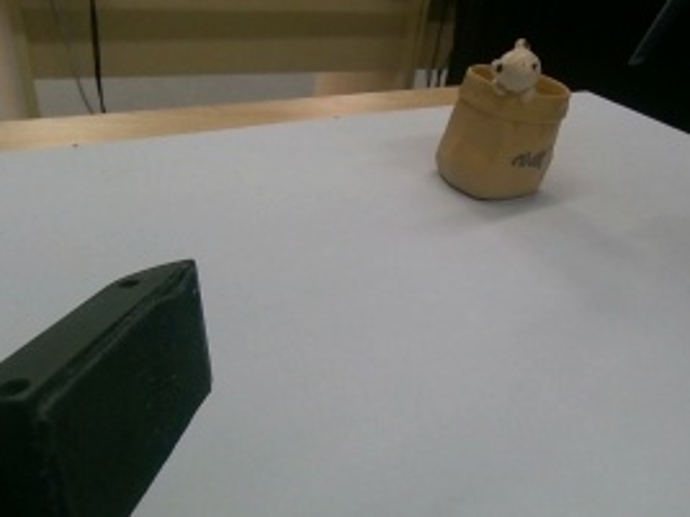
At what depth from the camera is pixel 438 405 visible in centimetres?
22.4

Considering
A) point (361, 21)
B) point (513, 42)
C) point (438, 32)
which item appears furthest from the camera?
point (438, 32)

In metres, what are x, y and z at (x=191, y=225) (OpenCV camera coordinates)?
(-0.081, -0.018, 0.318)

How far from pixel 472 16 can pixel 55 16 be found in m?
1.06

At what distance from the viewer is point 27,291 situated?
25.8cm

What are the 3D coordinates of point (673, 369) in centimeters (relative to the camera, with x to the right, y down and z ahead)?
(16.3, 5.5, 25.6)

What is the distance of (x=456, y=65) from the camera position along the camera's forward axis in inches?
67.08

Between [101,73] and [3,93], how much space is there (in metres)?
0.35

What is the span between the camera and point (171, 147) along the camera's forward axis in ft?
1.30

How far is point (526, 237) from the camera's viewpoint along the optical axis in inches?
13.77

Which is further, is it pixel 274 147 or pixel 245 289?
pixel 274 147

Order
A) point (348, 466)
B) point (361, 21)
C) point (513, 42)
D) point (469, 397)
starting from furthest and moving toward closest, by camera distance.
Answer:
1. point (361, 21)
2. point (513, 42)
3. point (469, 397)
4. point (348, 466)

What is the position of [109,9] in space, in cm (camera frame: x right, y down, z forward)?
(-56.7, -61.0, 147.0)

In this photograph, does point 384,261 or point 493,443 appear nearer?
point 493,443

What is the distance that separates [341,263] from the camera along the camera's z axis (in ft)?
0.99

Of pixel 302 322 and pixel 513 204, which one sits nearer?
pixel 302 322

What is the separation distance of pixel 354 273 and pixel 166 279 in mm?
211

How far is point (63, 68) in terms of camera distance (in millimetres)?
1497

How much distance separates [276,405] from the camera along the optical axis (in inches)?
8.56

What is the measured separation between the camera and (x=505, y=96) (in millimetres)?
350

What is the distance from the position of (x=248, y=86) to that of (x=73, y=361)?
5.931 feet

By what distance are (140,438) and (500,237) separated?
0.30 meters

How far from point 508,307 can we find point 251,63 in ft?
5.26
